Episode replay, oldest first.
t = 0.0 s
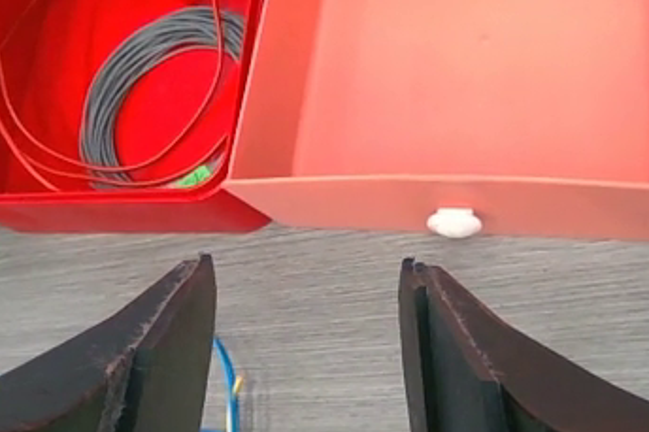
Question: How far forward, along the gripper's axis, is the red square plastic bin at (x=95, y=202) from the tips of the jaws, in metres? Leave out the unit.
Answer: 0.135

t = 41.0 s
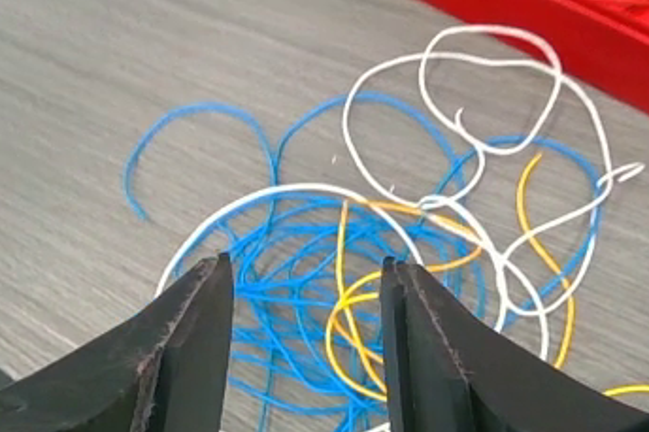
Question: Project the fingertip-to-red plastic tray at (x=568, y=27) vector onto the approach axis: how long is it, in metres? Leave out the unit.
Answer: 0.194

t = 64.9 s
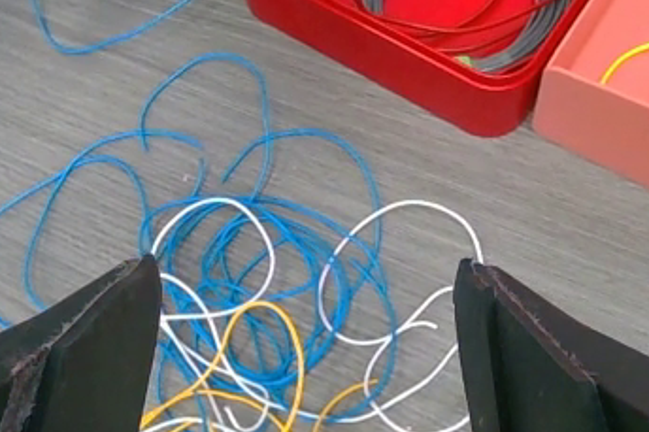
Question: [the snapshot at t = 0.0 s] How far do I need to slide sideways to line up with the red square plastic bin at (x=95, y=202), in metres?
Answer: 0.103 left

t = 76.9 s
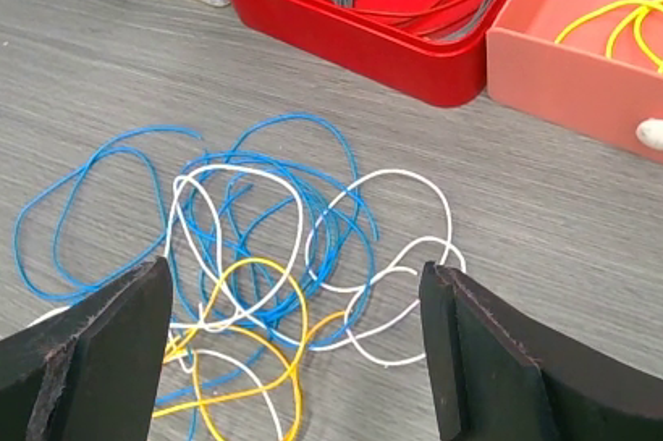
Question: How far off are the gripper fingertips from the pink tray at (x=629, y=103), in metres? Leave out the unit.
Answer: 0.231

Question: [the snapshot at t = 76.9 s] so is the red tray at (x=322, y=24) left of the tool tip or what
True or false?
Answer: false

